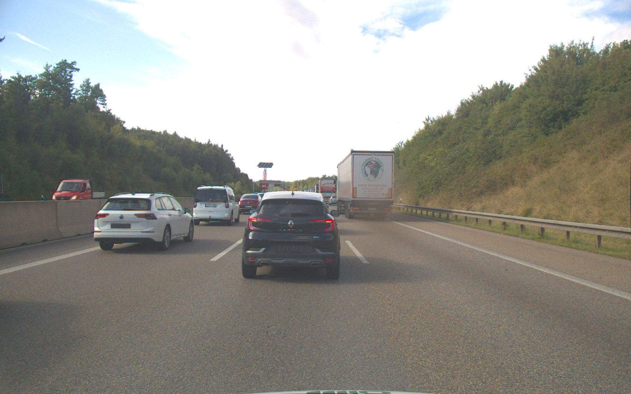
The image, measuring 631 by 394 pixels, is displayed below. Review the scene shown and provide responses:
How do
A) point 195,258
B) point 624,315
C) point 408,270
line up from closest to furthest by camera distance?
point 624,315 → point 408,270 → point 195,258

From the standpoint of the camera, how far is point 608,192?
81.5 ft

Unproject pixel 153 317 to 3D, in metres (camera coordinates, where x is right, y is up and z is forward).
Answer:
(-2.05, -1.45, 6.51)

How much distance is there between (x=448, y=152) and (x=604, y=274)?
5980 centimetres

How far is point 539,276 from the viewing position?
10249 mm

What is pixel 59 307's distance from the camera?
7215mm

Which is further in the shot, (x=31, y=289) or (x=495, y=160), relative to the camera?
(x=495, y=160)

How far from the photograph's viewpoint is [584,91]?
4463 cm

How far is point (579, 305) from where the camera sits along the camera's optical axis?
747 cm

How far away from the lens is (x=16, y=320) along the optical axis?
21.0 feet

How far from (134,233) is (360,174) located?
19.5 meters

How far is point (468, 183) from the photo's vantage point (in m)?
44.9

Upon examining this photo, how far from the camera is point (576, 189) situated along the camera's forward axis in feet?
91.7

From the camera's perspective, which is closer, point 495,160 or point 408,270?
point 408,270

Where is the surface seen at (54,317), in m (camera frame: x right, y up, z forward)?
(-3.28, -1.46, 6.53)

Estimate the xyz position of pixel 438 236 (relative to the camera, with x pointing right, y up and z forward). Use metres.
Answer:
(4.41, -1.53, 19.92)

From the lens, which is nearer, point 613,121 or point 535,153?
point 613,121

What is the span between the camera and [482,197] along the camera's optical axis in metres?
39.6

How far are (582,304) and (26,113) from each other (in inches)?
3004

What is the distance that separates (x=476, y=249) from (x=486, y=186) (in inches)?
986

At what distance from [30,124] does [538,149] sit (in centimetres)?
6221

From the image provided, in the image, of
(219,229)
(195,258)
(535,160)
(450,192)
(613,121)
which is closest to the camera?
(195,258)

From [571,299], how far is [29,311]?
25.0 ft
